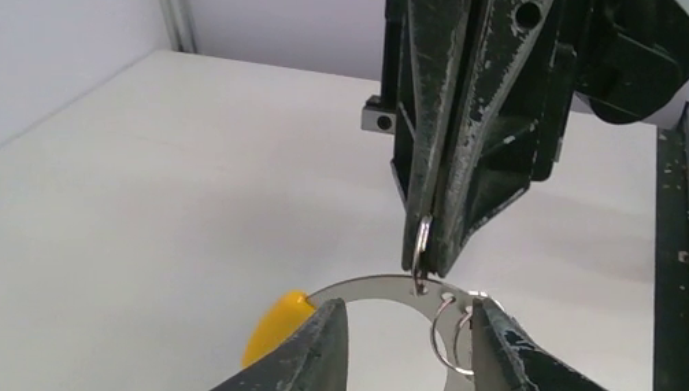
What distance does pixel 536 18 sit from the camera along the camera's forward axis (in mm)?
174

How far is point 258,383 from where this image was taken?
0.093 meters

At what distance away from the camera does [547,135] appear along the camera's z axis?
0.211 m

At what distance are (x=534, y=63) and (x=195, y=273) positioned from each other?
389mm

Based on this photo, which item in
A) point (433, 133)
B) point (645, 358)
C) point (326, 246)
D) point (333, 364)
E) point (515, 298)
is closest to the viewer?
point (333, 364)

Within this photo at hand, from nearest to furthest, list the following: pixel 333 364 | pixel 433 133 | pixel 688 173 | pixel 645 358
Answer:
pixel 333 364, pixel 433 133, pixel 645 358, pixel 688 173

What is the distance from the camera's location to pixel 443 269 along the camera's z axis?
0.519 feet

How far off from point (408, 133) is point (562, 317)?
29.6 cm

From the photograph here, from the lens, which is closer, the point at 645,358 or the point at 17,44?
the point at 645,358

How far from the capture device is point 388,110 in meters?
0.233

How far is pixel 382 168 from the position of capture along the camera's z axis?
63.3 cm

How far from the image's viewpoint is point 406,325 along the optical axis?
45.0 centimetres

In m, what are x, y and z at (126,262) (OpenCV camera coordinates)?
(-0.187, 0.059, 0.535)

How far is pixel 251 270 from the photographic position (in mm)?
515

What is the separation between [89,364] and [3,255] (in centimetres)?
17.0

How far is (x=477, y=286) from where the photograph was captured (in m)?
0.481

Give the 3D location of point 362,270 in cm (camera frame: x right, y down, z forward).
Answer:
(1.6, 6.5, 50.5)

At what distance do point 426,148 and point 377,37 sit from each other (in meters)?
0.695

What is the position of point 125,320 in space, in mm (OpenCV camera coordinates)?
(-170, 98, 479)

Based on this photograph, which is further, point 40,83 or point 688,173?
point 40,83

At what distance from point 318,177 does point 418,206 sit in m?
0.468

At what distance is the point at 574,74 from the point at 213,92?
2.122 ft
